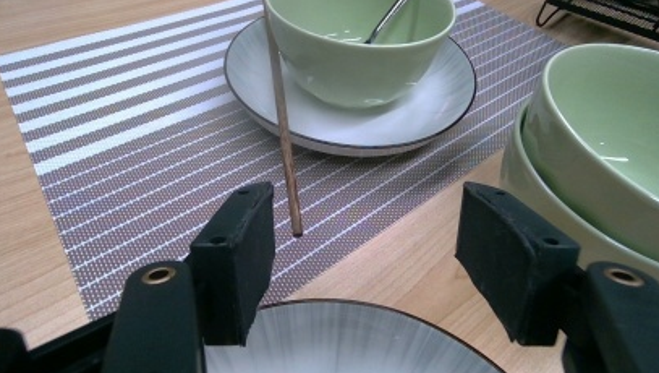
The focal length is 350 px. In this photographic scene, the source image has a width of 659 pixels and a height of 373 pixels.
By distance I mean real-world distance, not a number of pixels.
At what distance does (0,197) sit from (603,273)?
27.7 cm

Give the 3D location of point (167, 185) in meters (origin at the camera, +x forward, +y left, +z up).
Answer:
(0.214, 0.098, 0.000)

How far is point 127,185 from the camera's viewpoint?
21.3 centimetres

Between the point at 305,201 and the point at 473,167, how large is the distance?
118 mm

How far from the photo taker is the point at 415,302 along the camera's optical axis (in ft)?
0.58

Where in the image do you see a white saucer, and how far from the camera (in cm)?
[428,98], 26.6 cm

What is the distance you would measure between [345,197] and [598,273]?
159 millimetres

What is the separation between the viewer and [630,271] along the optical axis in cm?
6.4

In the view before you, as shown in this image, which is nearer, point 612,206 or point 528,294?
point 528,294

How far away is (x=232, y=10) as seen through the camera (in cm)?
35.5

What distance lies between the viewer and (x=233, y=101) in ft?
0.88

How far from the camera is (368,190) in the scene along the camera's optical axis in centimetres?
22.1

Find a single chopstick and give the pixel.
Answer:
[280, 124]

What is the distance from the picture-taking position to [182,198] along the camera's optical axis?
0.687 feet

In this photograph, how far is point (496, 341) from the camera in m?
0.17

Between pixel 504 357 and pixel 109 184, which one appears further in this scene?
pixel 109 184

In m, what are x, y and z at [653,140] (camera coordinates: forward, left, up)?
(0.194, -0.182, 0.026)

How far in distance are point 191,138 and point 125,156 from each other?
0.138 ft

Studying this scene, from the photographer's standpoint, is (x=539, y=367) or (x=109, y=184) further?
(x=109, y=184)
